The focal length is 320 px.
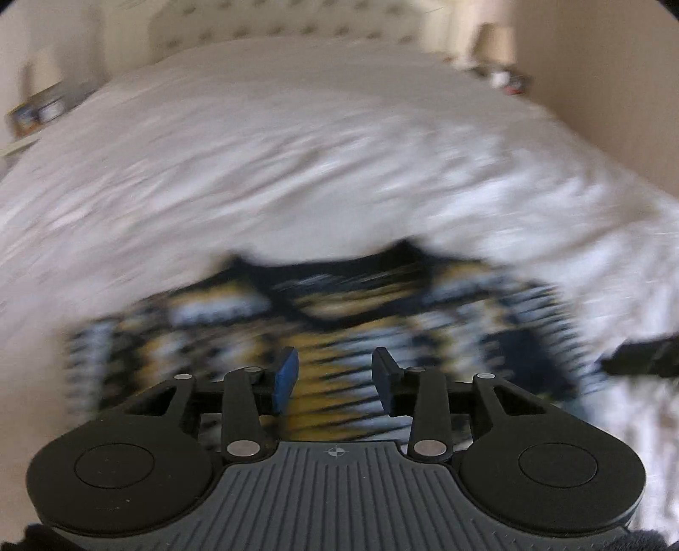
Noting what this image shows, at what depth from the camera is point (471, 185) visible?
16.20 inches

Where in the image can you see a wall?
(615, 85)

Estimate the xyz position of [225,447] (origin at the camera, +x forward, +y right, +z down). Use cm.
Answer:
(6.1, -2.5, 3.6)

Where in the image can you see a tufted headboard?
[296, 25]

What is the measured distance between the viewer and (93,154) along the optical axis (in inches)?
17.11

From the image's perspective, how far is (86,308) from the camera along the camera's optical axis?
0.219 meters

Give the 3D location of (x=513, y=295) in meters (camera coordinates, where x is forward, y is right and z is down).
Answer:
(0.269, 0.169, 0.010)

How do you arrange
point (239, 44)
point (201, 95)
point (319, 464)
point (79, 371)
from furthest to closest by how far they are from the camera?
point (239, 44) → point (201, 95) → point (79, 371) → point (319, 464)

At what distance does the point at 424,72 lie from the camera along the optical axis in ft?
3.014

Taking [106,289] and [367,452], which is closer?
[367,452]

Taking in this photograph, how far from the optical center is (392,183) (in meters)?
0.389

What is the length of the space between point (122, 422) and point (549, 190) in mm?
603

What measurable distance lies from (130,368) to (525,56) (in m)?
2.228

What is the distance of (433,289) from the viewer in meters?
0.265

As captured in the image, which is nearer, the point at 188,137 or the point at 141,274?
the point at 141,274

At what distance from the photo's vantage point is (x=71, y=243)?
27.4cm

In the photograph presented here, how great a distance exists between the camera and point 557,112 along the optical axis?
5.036ft

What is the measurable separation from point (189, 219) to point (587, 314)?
44.9cm

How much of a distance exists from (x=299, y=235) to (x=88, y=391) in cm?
23.9
